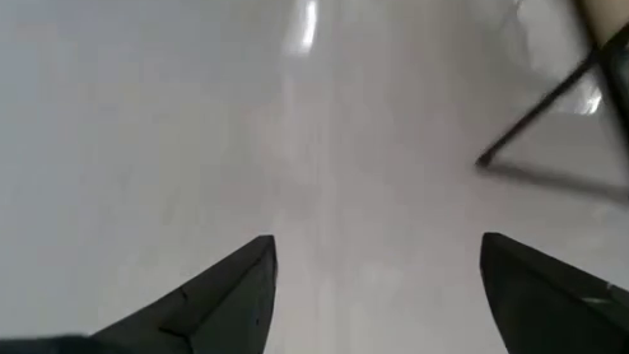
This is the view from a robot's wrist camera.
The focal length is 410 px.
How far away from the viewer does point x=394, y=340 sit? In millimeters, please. That's 258 mm.
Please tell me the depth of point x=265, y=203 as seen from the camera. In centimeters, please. 28.2 cm or so.
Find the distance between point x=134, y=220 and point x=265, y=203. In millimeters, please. Around 80 mm.
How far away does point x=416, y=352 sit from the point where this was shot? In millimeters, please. 259 mm from the camera.
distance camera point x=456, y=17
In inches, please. Close to 17.7 in.
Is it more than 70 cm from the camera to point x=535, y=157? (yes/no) No.
